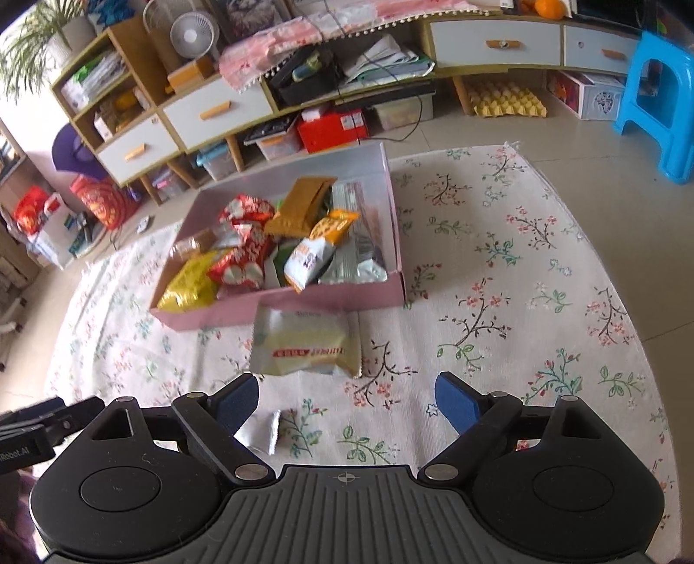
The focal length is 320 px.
**Compare the depth of the spot at pixel (x=408, y=280) and the spot at pixel (x=427, y=432). Which is farther?
(A) the spot at pixel (x=427, y=432) (B) the spot at pixel (x=408, y=280)**
(B) the spot at pixel (x=408, y=280)

**Is the spot at pixel (x=340, y=501) farther from the camera than the spot at pixel (x=259, y=424), or is it the other way around?
(A) the spot at pixel (x=340, y=501) (B) the spot at pixel (x=259, y=424)**
(B) the spot at pixel (x=259, y=424)

**What distance separates the spot at pixel (x=408, y=280) from the spot at pixel (x=450, y=68)?
(A) 149.9 cm (B) 55.4 cm (C) 91.1 cm**
(C) 91.1 cm

